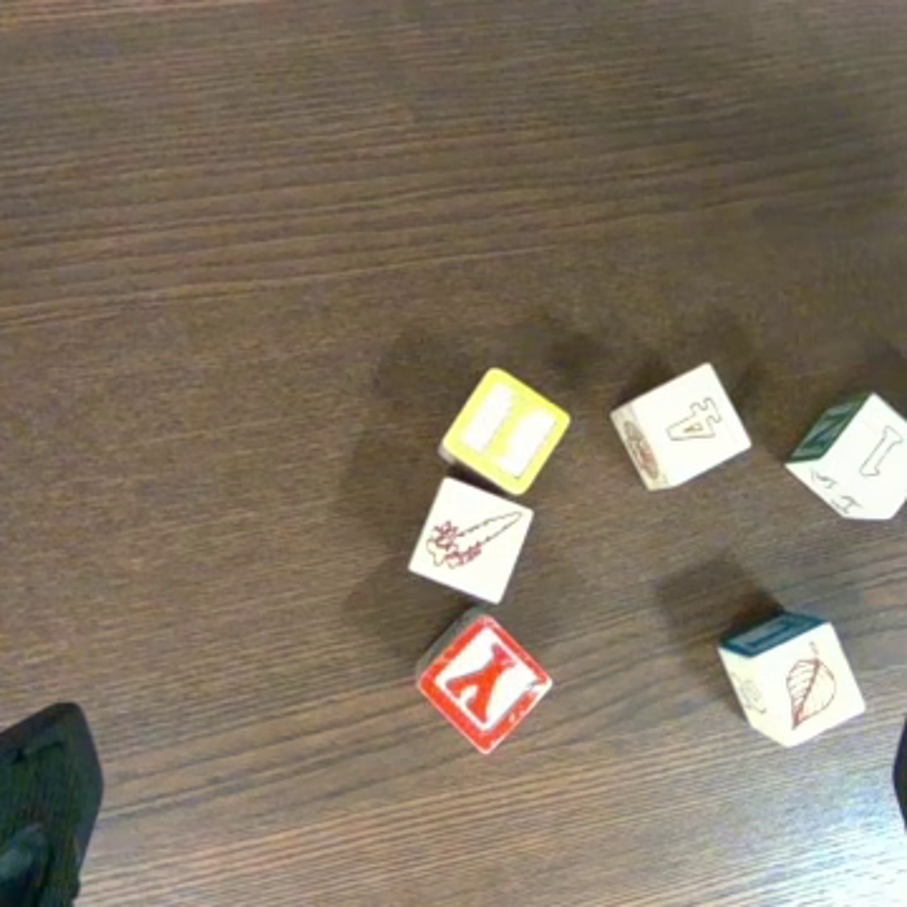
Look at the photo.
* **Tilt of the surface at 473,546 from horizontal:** 1°
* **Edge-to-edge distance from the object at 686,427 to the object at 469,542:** 0.040 m
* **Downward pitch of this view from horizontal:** 84°
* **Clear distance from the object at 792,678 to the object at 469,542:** 0.075 m
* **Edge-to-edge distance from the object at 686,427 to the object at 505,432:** 0.018 m
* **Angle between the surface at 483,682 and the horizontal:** 1°
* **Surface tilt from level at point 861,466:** 3°
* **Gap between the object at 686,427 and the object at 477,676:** 0.066 m
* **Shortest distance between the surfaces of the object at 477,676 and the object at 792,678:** 0.060 m
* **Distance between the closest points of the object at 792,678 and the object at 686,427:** 0.055 m
